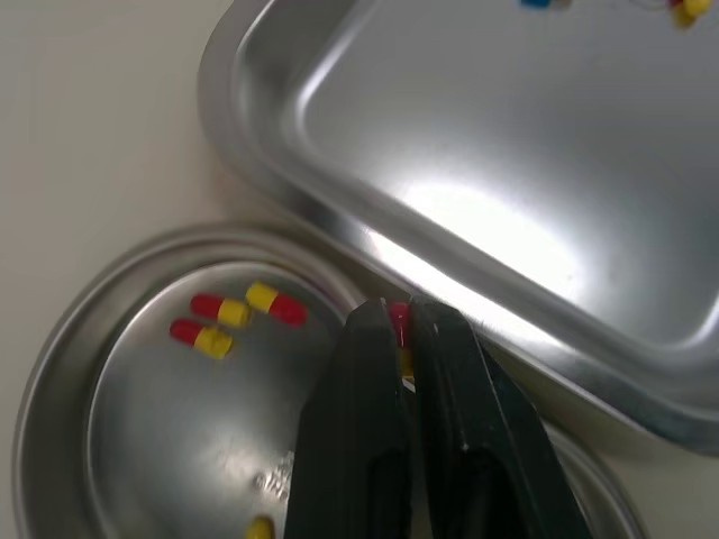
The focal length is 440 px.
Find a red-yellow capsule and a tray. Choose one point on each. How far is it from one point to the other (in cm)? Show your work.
Red-yellow capsule: pixel (233, 313), depth ~ 13.9 cm
Tray: pixel (508, 156), depth ~ 15.8 cm
Offset across the image ~ 10.8 cm
Depth offset = 15.8 - 13.9 = 1.9 cm
Distance = sqrt(offset across the image**2 + depth offset**2) = sqrt(10.8**2 + 1.9**2) = 11.0 cm
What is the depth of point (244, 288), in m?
0.142
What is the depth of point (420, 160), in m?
0.159
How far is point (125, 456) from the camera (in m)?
0.132
